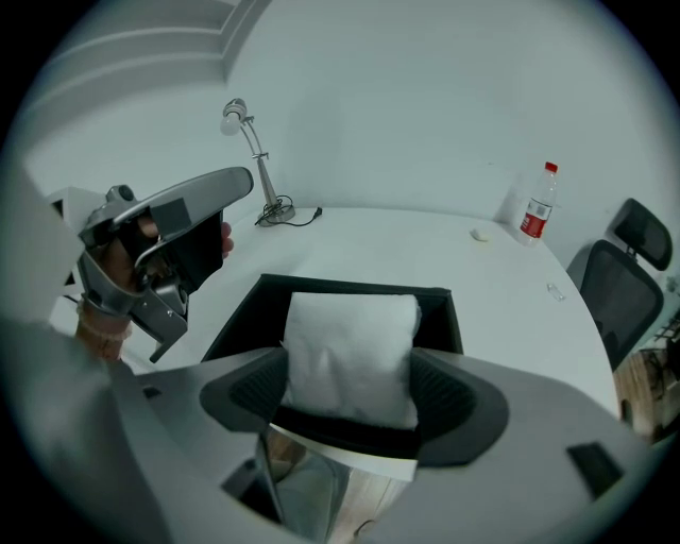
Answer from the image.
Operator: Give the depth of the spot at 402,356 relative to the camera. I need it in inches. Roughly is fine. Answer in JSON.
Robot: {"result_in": 3}
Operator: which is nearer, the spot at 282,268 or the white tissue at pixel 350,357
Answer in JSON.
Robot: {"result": "white tissue at pixel 350,357"}
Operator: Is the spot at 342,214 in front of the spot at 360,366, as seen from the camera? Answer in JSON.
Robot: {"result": false}
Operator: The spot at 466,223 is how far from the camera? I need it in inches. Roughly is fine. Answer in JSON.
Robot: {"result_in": 16}
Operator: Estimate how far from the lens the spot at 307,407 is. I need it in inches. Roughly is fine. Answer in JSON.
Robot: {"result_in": 3}
